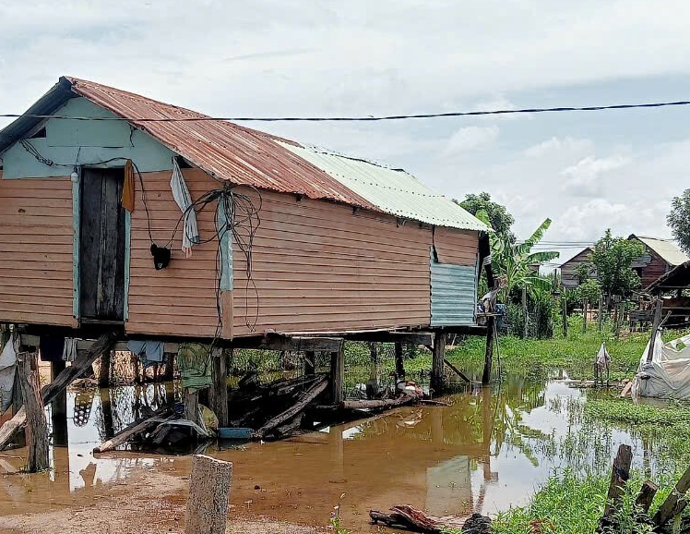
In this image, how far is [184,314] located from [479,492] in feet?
16.4

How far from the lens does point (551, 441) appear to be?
45.8ft

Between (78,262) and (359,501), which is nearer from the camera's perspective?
(359,501)

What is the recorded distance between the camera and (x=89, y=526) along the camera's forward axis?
28.8 feet

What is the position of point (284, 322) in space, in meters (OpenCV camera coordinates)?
(-0.99, 0.91, 13.37)

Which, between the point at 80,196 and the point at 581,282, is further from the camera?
the point at 581,282

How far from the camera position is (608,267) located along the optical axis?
3475 cm

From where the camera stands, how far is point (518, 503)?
1020 cm

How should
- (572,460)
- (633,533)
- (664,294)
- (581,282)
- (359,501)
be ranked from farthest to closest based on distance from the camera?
(581,282) > (664,294) > (572,460) > (359,501) > (633,533)

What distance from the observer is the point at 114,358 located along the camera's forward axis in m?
19.8

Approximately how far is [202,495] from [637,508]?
388 centimetres

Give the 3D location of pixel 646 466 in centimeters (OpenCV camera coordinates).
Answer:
(434, 287, 1167)

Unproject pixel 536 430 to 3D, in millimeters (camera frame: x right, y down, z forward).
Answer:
(3609, 3086, 15302)

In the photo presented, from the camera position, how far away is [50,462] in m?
12.0

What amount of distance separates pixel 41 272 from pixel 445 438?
752 cm

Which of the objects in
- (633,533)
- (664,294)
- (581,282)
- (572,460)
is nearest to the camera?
(633,533)

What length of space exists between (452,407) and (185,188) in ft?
28.9

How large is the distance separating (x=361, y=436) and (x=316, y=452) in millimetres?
1798

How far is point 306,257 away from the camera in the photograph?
13803mm

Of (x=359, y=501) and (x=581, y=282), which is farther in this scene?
(x=581, y=282)

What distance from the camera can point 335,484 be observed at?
11060 millimetres

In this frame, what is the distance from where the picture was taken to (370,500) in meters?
10.3

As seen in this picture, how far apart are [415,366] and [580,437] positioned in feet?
33.8
